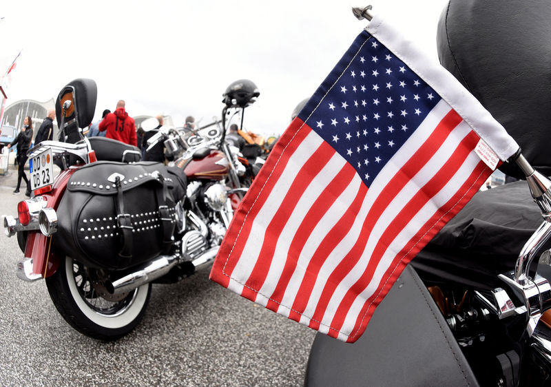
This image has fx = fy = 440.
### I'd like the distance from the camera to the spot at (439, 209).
~3.0 ft

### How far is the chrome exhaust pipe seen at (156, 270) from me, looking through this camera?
~5.9 ft

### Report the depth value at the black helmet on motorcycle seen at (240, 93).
~8.5 ft

